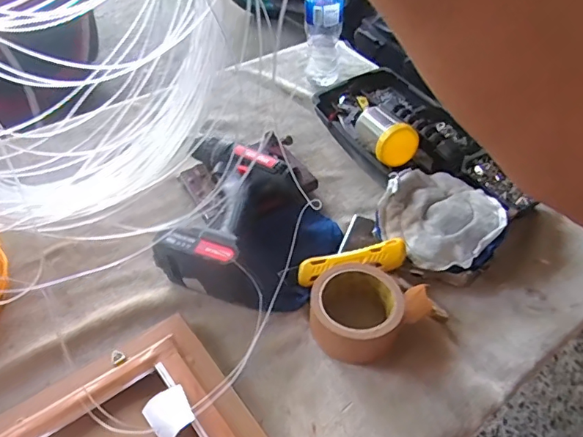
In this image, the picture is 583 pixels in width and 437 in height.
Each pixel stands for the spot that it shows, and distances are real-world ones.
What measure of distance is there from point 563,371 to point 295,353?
3.742 ft

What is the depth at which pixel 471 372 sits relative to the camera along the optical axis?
50.7 cm

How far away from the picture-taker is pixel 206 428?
0.448m

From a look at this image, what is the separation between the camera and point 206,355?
0.508 m

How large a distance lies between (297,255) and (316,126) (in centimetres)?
29.3

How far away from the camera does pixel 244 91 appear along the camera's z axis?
885 mm

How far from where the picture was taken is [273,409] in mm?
488

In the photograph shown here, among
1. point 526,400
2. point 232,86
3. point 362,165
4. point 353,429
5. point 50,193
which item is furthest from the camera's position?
point 526,400

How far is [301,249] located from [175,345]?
188 mm

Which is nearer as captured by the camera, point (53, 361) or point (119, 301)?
point (53, 361)

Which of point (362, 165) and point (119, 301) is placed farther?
point (362, 165)

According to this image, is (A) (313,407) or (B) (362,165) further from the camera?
(B) (362,165)

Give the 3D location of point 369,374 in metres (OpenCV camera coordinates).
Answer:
(0.081, 0.163, 0.514)

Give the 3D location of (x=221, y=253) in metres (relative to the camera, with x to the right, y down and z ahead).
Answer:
(-0.075, 0.037, 0.528)

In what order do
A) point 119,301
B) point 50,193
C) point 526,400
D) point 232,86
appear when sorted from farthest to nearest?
point 526,400 → point 232,86 → point 119,301 → point 50,193

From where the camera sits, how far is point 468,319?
56.2 centimetres

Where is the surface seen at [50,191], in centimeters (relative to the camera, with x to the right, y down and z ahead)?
(-10.8, -1.2, 22.0)

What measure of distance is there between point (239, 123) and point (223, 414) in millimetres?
506

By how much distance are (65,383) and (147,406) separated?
0.096m

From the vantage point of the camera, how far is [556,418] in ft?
4.124

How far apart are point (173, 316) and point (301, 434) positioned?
0.606 feet

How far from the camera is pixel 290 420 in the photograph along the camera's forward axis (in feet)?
1.568

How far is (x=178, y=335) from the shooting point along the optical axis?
521 mm
